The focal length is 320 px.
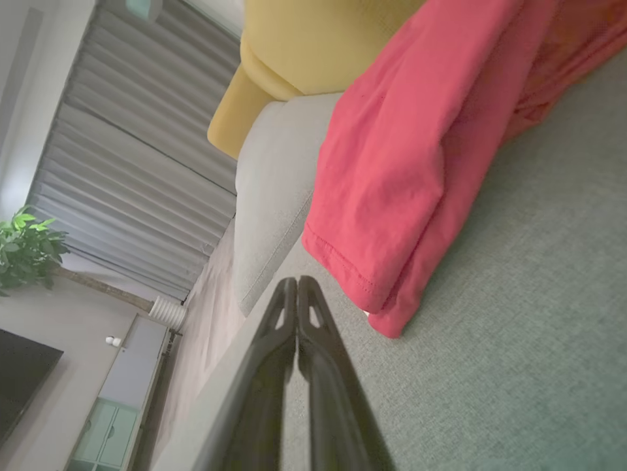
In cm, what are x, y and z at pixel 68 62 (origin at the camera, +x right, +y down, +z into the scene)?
(-235.0, -166.5, 300.6)

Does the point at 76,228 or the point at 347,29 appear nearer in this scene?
the point at 347,29

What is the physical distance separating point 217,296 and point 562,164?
2628 millimetres

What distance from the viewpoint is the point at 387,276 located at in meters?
0.186

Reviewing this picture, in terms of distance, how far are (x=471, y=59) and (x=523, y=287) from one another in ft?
0.348

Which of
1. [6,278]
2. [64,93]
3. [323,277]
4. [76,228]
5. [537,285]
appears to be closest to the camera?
[537,285]

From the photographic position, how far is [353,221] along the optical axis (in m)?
0.217

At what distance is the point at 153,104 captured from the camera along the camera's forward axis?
338.1 centimetres

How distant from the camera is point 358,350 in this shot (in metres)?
0.218

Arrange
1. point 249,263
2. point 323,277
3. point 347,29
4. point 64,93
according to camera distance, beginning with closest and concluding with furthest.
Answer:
point 323,277
point 347,29
point 249,263
point 64,93

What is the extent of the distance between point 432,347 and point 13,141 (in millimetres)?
4393

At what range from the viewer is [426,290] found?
19.6 cm

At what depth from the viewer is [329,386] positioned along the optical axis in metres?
0.065

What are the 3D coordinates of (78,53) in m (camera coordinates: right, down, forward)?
(-2.304, -1.782, 3.083)

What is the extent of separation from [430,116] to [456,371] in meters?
0.127

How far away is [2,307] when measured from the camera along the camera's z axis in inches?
100.50

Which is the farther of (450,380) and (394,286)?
(394,286)

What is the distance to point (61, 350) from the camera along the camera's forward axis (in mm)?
2580

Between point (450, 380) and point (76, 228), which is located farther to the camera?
point (76, 228)

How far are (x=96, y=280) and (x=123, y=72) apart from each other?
218.2cm

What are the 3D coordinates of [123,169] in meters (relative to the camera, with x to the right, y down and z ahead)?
(-2.130, -0.737, 3.528)

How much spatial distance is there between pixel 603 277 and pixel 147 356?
10.264ft

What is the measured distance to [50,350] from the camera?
2397mm
